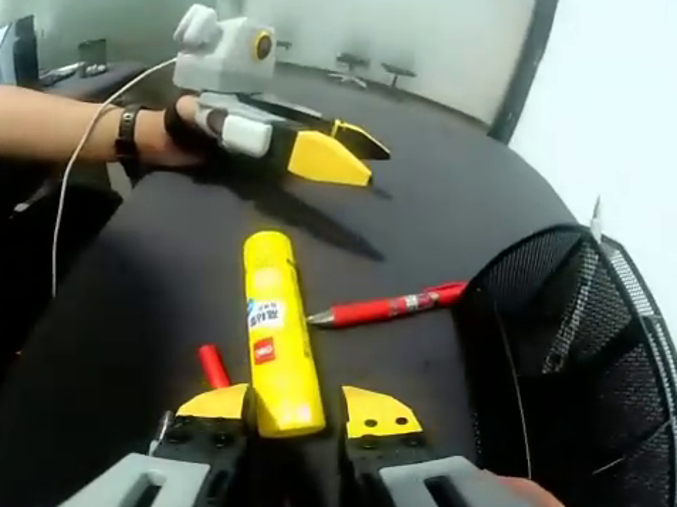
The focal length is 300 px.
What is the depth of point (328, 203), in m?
0.26
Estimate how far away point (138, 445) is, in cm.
10.1
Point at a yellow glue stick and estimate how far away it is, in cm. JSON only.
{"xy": [285, 386], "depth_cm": 11.6}
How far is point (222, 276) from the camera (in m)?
0.18
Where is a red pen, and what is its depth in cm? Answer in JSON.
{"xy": [381, 308], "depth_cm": 17.5}
